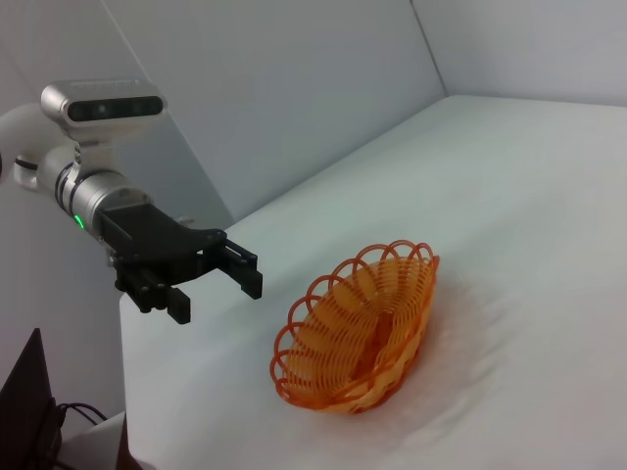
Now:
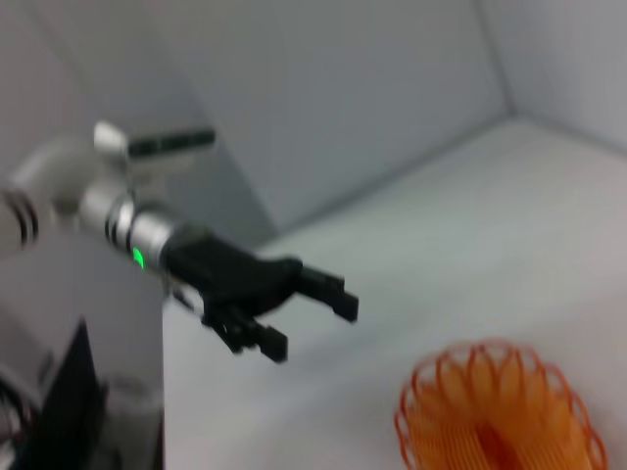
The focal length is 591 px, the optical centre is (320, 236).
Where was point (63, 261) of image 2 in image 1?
[13, 294]
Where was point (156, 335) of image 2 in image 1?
[113, 369]
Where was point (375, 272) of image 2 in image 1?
[327, 226]
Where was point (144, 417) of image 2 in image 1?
[103, 435]
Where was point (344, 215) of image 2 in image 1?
[295, 196]
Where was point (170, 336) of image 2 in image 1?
[127, 319]
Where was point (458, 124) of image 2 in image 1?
[396, 107]
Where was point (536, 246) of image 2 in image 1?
[472, 175]
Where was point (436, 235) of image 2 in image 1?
[382, 189]
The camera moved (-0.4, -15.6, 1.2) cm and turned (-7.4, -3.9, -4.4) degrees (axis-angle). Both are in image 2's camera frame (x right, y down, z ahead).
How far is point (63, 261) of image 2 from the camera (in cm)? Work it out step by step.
In image 1: (13, 294)
Lens distortion: small
With the camera's turn undone = (13, 294) rotated by (7.4, 3.9, 4.4) degrees = (62, 195)
Shift in y = 195 - 261 = -66 px
Pixels from centre = 195 - 236 = -41 px
Depth = (focal length * move down - pixels from centre * move ahead) / shift = (591 * (-15.6) - (-41) * 1.2) / (-66) = (-9219.6 - (-49.2)) / (-66) = -9170.4 / (-66) = 138.9 cm
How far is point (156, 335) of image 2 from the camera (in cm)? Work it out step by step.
In image 1: (113, 369)
Lens distortion: small
With the camera's turn undone = (113, 369) rotated by (7.4, 3.9, 4.4) degrees = (154, 275)
Shift in y = 275 - 335 = -60 px
Pixels from centre = 275 - 236 = 39 px
Depth = (focal length * move down - pixels from centre * move ahead) / shift = (591 * (-15.6) - 39 * 1.2) / (-60) = (-9219.6 - 46.8) / (-60) = -9266.4 / (-60) = 154.4 cm
